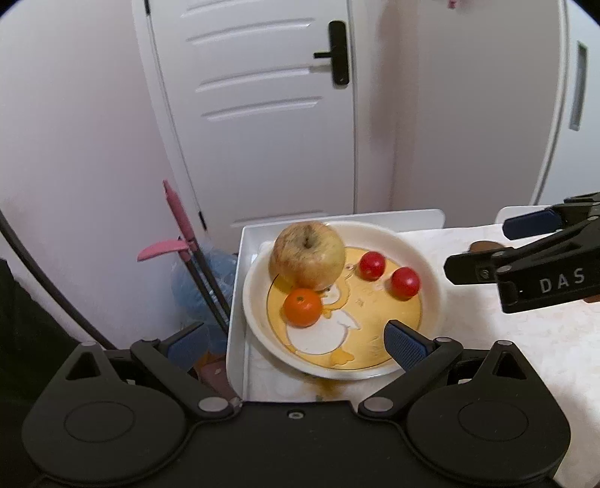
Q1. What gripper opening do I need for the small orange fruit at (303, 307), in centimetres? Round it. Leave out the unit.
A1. 4

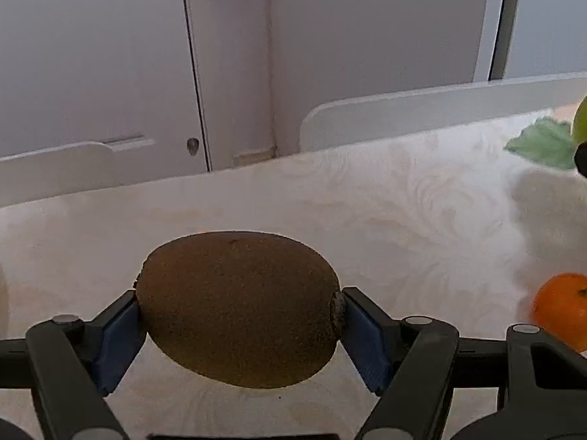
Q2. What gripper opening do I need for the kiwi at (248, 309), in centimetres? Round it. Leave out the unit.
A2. 6

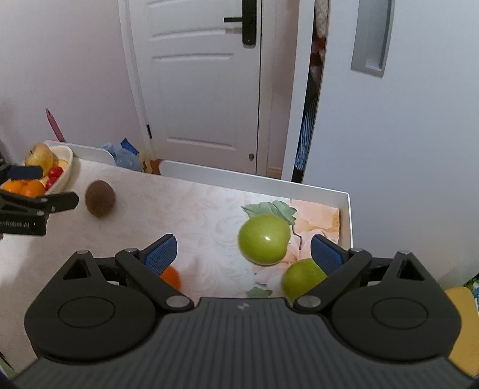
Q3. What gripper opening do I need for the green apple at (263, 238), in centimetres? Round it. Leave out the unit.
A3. 5

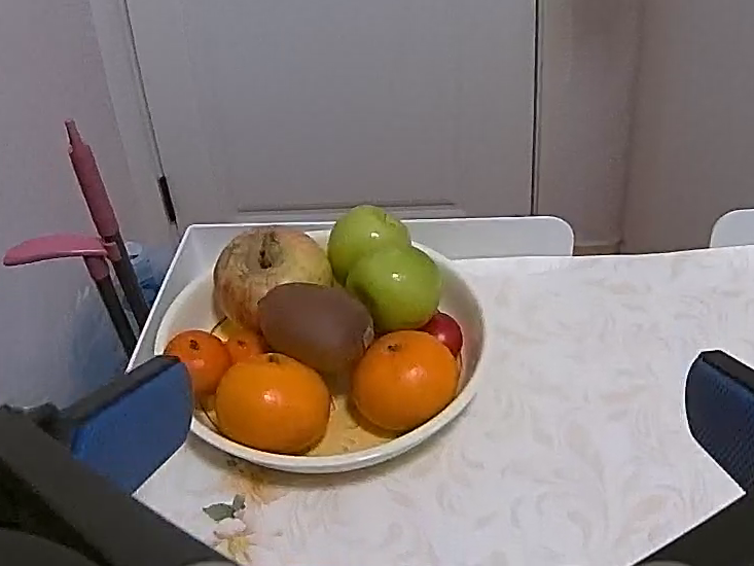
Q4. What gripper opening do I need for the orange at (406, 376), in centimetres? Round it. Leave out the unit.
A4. 6

